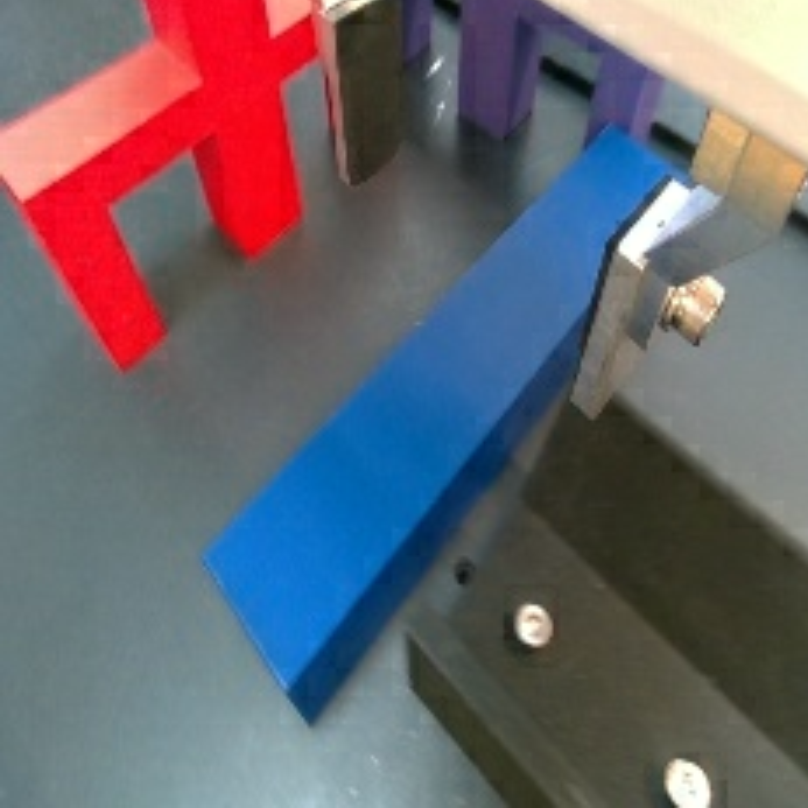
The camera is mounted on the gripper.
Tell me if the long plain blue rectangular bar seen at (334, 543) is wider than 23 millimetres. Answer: yes
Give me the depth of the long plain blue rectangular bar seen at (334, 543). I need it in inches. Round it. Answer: about 6 inches
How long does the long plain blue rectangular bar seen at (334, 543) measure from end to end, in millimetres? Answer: about 195 millimetres
